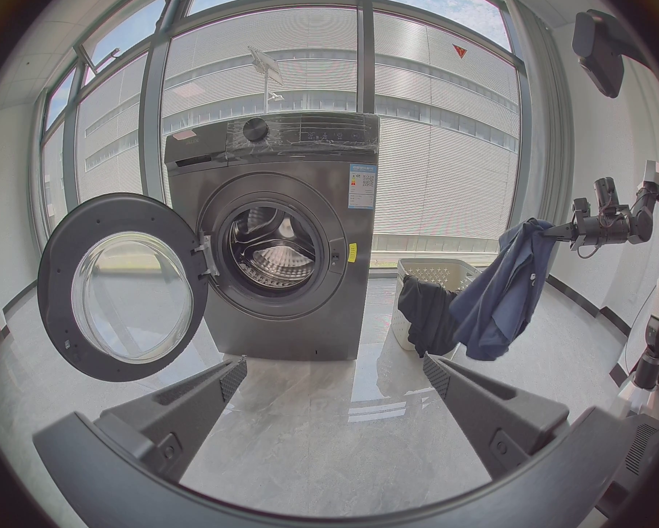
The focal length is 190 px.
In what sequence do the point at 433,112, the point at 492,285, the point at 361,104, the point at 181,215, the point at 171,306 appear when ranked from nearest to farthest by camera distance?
the point at 492,285, the point at 171,306, the point at 181,215, the point at 361,104, the point at 433,112

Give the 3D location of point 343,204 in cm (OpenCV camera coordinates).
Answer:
(3.5, -14.9, 46.3)

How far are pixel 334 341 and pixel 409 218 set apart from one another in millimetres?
1050

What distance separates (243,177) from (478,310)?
679 millimetres

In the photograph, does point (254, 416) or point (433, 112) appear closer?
point (254, 416)

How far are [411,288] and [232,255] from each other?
61.5 cm

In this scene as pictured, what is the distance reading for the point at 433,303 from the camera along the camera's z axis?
597 mm

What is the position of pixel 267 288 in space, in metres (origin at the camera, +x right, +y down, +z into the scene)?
(-0.213, 0.084, 0.628)

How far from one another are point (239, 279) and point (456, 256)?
5.411 ft

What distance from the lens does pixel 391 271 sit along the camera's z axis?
140.0cm

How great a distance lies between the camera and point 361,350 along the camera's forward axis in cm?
78.6

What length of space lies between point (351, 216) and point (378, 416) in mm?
639

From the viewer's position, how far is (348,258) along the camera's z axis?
1.721ft

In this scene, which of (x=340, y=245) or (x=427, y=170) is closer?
(x=340, y=245)

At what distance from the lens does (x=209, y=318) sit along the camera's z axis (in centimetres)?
62.0

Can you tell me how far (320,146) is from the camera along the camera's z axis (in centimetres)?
39.7

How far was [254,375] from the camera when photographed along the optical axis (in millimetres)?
646

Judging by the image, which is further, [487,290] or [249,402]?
[249,402]

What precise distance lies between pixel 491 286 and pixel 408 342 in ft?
1.60

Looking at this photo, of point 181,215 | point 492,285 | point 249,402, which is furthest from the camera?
point 249,402

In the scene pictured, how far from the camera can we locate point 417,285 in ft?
2.00

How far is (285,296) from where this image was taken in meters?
0.59

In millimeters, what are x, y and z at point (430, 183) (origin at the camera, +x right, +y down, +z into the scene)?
(717, -575, 1183)
